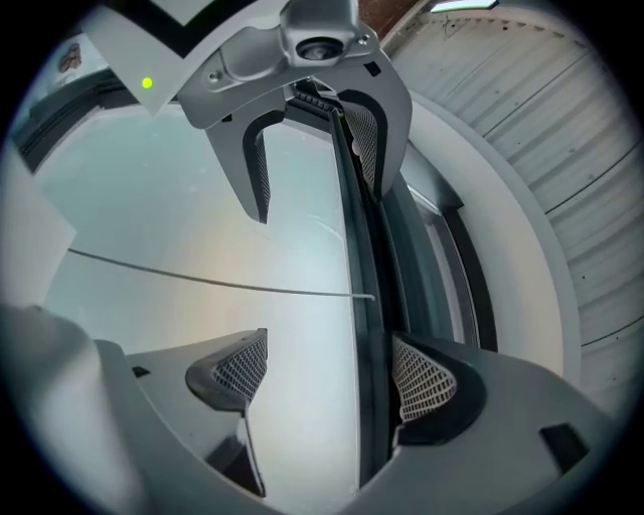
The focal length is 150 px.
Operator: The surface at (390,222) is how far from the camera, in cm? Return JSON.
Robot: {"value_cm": 12.6}
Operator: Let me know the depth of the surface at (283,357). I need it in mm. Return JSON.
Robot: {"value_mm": 135}
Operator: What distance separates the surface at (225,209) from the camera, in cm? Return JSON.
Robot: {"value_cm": 16.3}
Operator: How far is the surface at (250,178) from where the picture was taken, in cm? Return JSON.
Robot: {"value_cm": 8.8}
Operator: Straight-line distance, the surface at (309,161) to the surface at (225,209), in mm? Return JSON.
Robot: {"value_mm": 196}
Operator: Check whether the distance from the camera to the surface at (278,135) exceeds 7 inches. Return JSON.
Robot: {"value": true}
